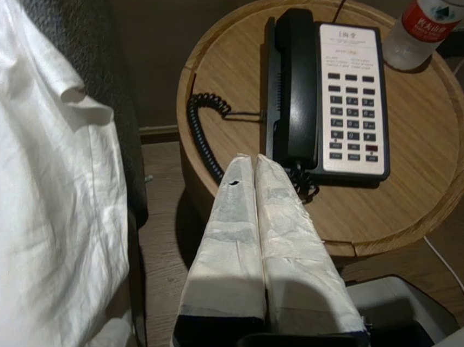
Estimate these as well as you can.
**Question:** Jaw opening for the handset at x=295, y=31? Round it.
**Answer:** 4 cm

